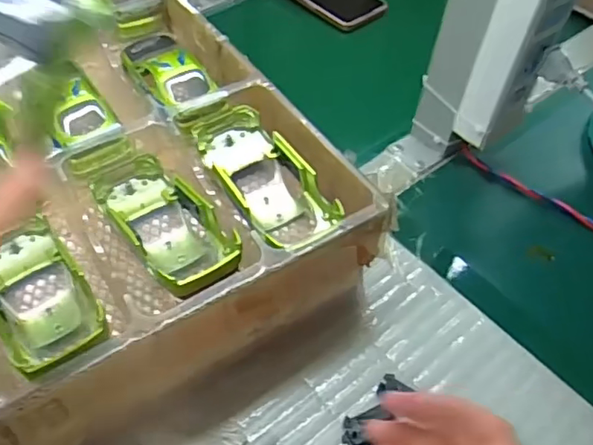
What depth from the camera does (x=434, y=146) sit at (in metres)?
0.507

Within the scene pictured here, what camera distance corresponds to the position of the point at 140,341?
11.15 inches

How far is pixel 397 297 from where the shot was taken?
413mm

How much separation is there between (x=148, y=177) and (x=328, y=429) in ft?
0.693

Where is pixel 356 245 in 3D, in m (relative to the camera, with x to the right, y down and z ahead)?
(0.035, 0.014, 0.335)

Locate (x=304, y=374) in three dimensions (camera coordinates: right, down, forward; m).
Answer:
(0.005, 0.103, 0.375)

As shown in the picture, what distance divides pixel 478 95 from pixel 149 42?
27.6 cm

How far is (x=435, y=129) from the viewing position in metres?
0.497

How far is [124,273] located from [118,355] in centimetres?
8.6

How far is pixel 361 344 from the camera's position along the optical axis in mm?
392

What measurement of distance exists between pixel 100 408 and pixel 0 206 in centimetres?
13.2

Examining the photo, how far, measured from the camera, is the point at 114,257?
1.187ft

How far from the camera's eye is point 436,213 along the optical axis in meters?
0.482

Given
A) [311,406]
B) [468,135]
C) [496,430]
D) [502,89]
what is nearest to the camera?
[496,430]

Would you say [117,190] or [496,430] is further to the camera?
[117,190]

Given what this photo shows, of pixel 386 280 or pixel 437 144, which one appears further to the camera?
pixel 437 144

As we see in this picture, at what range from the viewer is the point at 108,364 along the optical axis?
0.912 ft

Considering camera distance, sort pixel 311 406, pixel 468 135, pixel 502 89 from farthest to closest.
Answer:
pixel 468 135
pixel 502 89
pixel 311 406

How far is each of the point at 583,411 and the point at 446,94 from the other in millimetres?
252

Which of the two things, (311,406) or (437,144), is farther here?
(437,144)

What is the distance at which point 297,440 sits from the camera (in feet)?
1.128

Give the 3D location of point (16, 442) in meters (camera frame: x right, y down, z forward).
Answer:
(-0.137, 0.108, 0.261)

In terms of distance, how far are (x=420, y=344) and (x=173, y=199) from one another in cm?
19.9
